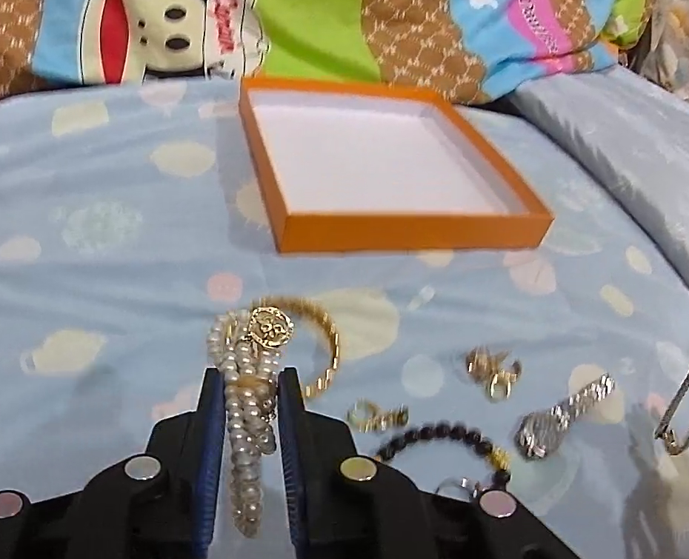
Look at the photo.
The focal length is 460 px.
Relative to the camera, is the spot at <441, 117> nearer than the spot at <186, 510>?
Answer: no
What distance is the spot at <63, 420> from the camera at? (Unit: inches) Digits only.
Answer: 6.5
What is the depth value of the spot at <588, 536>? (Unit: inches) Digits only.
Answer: 7.2
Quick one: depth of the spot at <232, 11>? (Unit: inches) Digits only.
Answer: 17.8
